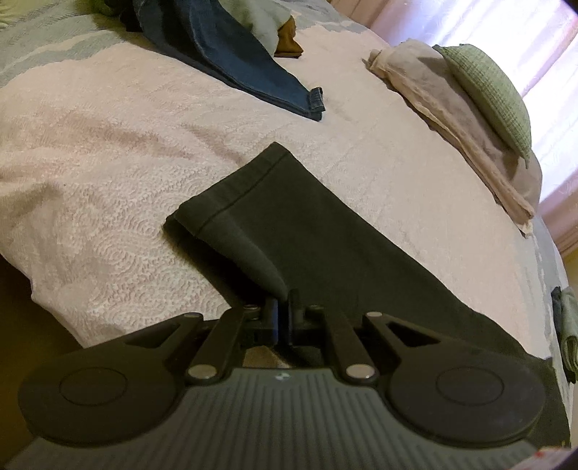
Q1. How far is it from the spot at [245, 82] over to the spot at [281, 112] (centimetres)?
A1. 5.9 centimetres

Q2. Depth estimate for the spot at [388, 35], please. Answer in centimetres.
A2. 130.1 centimetres

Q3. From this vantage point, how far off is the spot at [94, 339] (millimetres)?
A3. 107 millimetres

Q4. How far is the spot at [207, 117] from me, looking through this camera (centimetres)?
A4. 21.9 centimetres

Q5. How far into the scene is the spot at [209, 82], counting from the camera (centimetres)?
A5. 25.3 centimetres

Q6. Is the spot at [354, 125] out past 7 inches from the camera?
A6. yep

